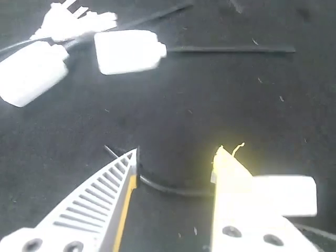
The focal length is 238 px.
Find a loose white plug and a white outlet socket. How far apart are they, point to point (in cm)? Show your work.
Loose white plug: at (74, 21), depth ≈ 20.7 cm
White outlet socket: at (128, 51), depth ≈ 20.3 cm
Gap in the image plane ≈ 5.4 cm
Depth gap = 20.7 − 20.3 = 0.4 cm
Total distance = √(gap in the image plane² + depth gap²) = √(5.4² + 0.4²) = 5.4 cm
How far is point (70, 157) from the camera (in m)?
0.197
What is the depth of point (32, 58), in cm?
19.0
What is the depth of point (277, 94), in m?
0.234
